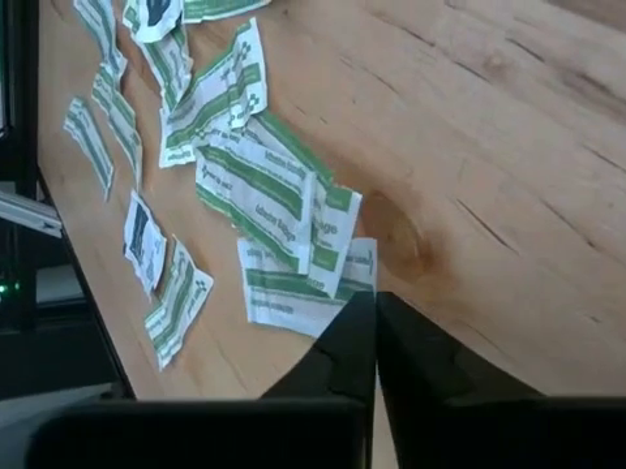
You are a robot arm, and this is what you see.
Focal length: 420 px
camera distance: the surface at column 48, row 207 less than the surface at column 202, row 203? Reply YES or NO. NO.
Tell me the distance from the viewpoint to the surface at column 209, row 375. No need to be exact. 9 inches.
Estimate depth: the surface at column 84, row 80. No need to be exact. 12 inches.
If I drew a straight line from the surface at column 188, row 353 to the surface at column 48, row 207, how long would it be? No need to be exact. 12 inches.
